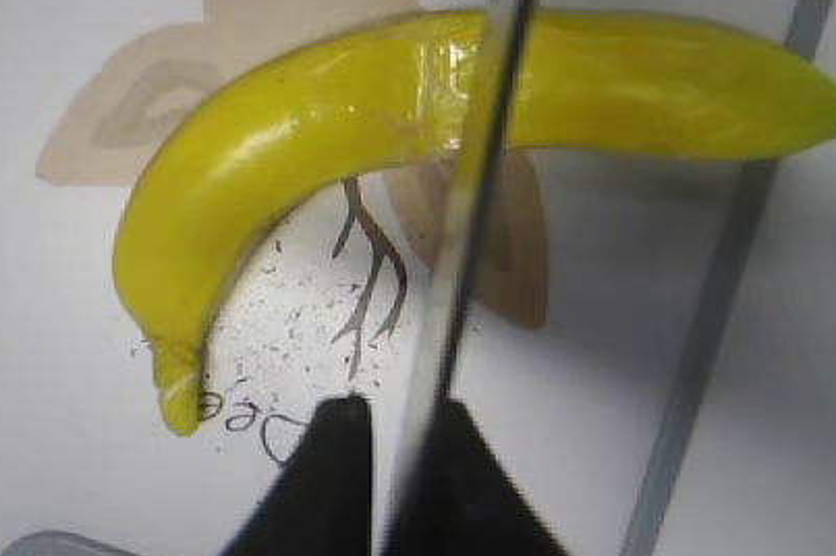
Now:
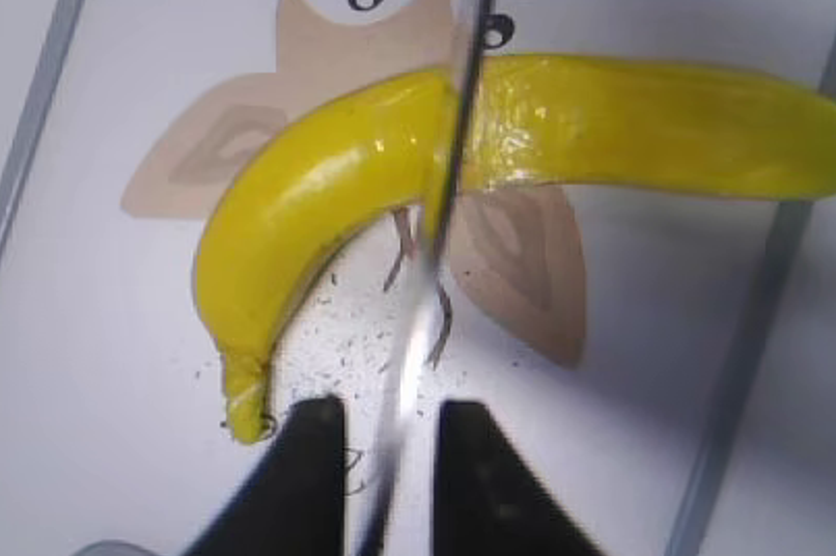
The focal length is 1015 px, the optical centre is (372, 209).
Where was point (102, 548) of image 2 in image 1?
[40, 539]
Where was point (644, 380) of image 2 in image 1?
[606, 341]
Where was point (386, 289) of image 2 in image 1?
[336, 255]
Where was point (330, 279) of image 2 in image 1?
[274, 246]
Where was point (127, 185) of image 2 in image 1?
[44, 150]
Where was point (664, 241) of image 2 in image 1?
[627, 197]
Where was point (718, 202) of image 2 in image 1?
[682, 154]
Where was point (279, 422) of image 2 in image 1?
[224, 399]
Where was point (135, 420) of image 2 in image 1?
[67, 403]
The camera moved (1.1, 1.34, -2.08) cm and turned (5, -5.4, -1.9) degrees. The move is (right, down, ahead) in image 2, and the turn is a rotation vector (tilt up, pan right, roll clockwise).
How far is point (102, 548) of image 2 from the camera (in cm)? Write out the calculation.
In image 1: (40, 539)
Lens distortion: small
Without the rotation = (40, 539) rotated by (-5, 5.4, 1.9) degrees = (122, 620)
Parallax in y = 620 − 548 = 72 px
Pixels from centre = 620 − 209 = 411 px
Depth = (focal length × move down − pixels from centre × move ahead) / parallax = (1015 × 1.34 − 411 × (-2.08)) / 72 = (1360.1 − (-854.88)) / 72 = 2214.98 / 72 = 30.8 cm
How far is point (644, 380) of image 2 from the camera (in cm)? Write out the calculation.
In image 1: (606, 341)
Lens distortion: small
Without the rotation = (606, 341) rotated by (-5, 5.4, 1.9) degrees = (708, 447)
Parallax in y = 447 − 380 = 67 px
Pixels from centre = 447 − 209 = 238 px
Depth = (focal length × move down − pixels from centre × move ahead) / parallax = (1015 × 1.34 − 238 × (-2.08)) / 67 = (1360.1 − (-495.04)) / 67 = 1855.14 / 67 = 27.7 cm
